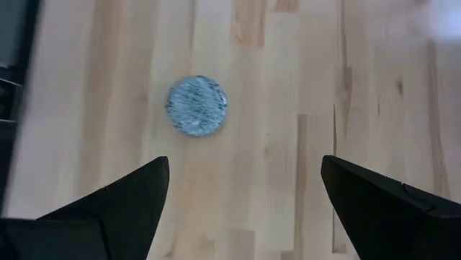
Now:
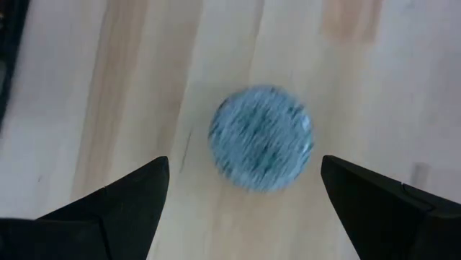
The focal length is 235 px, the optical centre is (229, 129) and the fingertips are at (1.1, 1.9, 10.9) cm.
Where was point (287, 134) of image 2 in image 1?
[211, 100]
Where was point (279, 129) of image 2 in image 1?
[206, 98]
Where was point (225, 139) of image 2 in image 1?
[175, 108]
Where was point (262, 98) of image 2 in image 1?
[194, 82]
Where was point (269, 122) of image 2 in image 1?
[199, 95]
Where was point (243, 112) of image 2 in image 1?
[184, 91]
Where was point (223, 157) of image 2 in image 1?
[175, 119]
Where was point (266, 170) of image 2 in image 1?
[202, 122]
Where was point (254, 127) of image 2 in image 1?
[191, 99]
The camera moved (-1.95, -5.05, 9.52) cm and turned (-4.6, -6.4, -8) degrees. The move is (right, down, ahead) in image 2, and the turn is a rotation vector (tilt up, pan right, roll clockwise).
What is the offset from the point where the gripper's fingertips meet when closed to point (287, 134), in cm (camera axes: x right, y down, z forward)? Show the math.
Same point in image 1: (211, 100)
Lens distortion: small
With the camera's turn undone = (211, 100) rotated by (4.6, 6.4, 8) degrees = (243, 80)
Parallax in y = 80 - 134 = -54 px
Pixels from centre = 80 - 129 = -49 px
Depth = (focal length * move down - pixels from centre * move ahead) / parallax = (235 * (-5.05) - (-49) * 9.52) / (-54) = (-1186.75 - (-466.48)) / (-54) = -720.27 / (-54) = 13.3 cm
Right of the camera = (x - centre x) * depth / focal length = (287 - 229) * 13.3 / 235 = 3.3 cm
Down from the camera = (y - centre y) * depth / focal length = (134 - 129) * 13.3 / 235 = 0.3 cm
From the fingertips = (right, down, depth) - fingertips = (3.3, 0.3, 13.3) - (1.1, 1.9, 10.9) = (2.2, -1.6, 2.4) cm
Between the fingers? no
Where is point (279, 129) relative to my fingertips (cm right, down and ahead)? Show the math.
Same point in image 1: (206, 98)
Lens distortion: small
With the camera's turn undone = (206, 98) rotated by (4.6, 6.4, 8) degrees = (238, 78)
Parallax in y = 78 - 129 = -51 px
Pixels from centre = 78 - 129 = -51 px
Depth = (focal length * move down - pixels from centre * move ahead) / parallax = (235 * (-5.05) - (-51) * 9.52) / (-51) = (-1186.75 - (-485.52)) / (-51) = -701.23 / (-51) = 13.7 cm
Right of the camera = (x - centre x) * depth / focal length = (279 - 229) * 13.7 / 235 = 2.9 cm
Down from the camera = (y - centre y) * depth / focal length = (129 - 129) * 13.7 / 235 = 0.0 cm
From the fingertips = (right, down, depth) - fingertips = (2.9, 0.0, 13.7) - (1.1, 1.9, 10.9) = (1.8, -1.9, 2.8) cm
Between the fingers? no
